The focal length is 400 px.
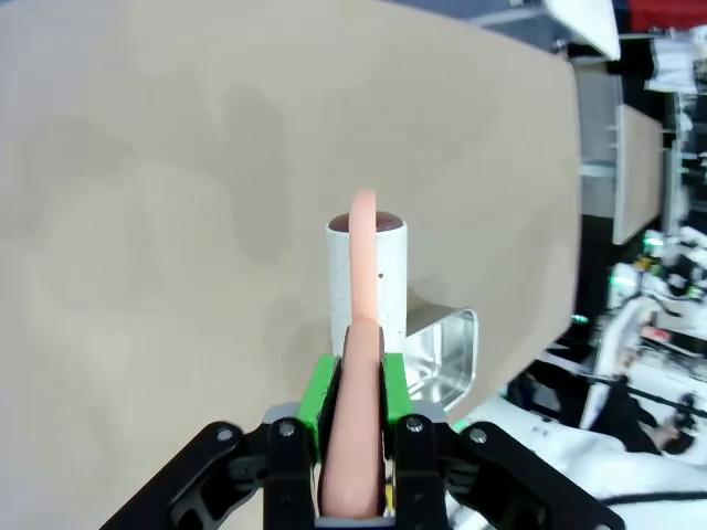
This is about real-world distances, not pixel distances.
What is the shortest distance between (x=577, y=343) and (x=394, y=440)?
2.35 meters

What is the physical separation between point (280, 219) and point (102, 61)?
0.663 ft

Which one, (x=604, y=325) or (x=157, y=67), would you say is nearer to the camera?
(x=157, y=67)

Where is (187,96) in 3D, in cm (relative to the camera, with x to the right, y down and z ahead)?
(-12.8, -13.5, 27.3)

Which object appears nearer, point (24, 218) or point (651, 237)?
point (24, 218)

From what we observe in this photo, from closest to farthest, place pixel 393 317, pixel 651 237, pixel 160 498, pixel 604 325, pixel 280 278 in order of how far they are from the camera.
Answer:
pixel 160 498
pixel 393 317
pixel 280 278
pixel 604 325
pixel 651 237

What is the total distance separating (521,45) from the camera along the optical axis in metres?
0.54

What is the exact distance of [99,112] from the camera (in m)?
0.23

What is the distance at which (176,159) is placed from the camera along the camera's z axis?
280 millimetres

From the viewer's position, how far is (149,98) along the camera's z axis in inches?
10.09

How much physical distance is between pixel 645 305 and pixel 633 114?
1240mm

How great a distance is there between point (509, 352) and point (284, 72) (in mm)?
584

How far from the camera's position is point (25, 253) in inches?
8.57

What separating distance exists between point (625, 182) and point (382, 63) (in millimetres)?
1544

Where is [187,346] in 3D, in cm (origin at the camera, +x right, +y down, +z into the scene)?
(-13.7, 6.2, 31.1)

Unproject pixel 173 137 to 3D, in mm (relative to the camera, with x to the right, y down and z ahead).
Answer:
(-136, -102, 275)

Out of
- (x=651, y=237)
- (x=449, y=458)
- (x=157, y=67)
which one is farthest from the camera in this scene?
(x=651, y=237)

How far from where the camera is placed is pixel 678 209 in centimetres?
290.0

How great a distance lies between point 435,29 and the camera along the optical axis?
0.42 meters

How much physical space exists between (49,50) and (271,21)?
19.0 cm

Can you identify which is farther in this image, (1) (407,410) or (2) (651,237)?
(2) (651,237)

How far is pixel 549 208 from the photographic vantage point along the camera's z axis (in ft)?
2.20

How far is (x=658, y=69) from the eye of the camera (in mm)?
1783
